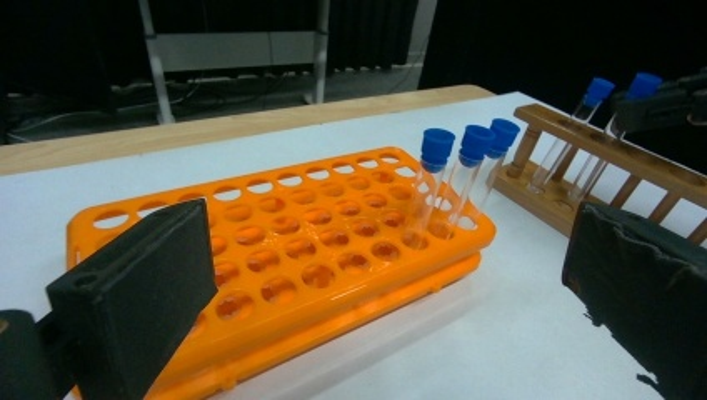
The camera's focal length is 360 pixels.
Query: What's the depth to the spot at (381,130)?
Options: 45.3 cm | 80.2 cm
Result: 45.3 cm
Query: What's the depth to the spot at (417,202)?
Options: 7.5 cm | 12.5 cm | 4.5 cm | 20.8 cm
Result: 20.8 cm
Query: What's the depth to the spot at (626,354)?
Options: 23.5 cm | 41.4 cm
Result: 23.5 cm
Query: What's the depth to the spot at (134,84)?
Options: 98.2 cm | 188.0 cm
Result: 188.0 cm
Query: What's the depth to the spot at (197,172)?
Options: 140.1 cm | 16.4 cm | 33.5 cm | 68.5 cm
Result: 33.5 cm
Query: What's the depth to the spot at (174,295)?
Options: 7.1 cm | 4.1 cm | 2.3 cm | 1.4 cm
Result: 7.1 cm
Query: Please report the distance between the lens and the spot at (392,75).
Options: 56.3 cm | 119.6 cm | 254.1 cm
Result: 254.1 cm
Query: What's the distance between the spot at (392,75) and the spot at (174,295)?
Options: 264.6 cm | 780.1 cm | 544.1 cm | 379.5 cm
Result: 264.6 cm
